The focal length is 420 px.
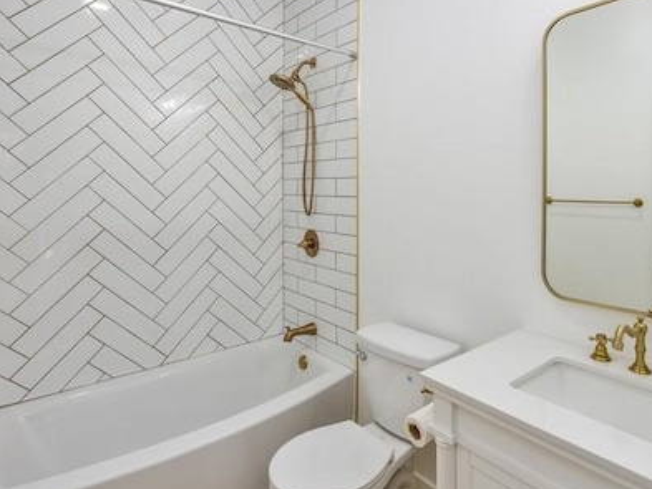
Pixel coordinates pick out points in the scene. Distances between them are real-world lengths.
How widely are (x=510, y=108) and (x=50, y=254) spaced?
205 centimetres

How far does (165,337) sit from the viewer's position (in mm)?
2337

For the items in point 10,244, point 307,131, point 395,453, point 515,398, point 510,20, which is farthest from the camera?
point 307,131

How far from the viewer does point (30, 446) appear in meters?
1.92

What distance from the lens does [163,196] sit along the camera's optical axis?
2.25m

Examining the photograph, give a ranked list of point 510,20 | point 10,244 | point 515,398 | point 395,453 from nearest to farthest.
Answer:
point 515,398 < point 510,20 < point 395,453 < point 10,244

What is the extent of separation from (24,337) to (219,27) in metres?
1.77

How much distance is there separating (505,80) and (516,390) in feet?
3.30

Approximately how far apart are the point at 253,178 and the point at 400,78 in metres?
1.12

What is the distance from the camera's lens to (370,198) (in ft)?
6.46

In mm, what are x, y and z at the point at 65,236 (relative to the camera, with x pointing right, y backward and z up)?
(-1173, -2060, 57)

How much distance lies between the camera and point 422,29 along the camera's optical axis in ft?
5.35

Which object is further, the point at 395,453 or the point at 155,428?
the point at 155,428

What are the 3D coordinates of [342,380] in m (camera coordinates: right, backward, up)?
(0.10, -2.09, -0.64)

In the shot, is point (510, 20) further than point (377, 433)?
No

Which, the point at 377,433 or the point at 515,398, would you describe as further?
the point at 377,433

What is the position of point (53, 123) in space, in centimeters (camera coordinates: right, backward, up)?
(-121, -197, 56)

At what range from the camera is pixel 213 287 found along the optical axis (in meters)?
2.45

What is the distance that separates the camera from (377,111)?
6.19 ft

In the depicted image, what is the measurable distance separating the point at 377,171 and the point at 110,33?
145cm

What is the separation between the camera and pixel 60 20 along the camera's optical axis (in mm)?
1931

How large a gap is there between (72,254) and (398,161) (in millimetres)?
1565

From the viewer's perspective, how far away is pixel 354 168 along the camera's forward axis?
2059mm
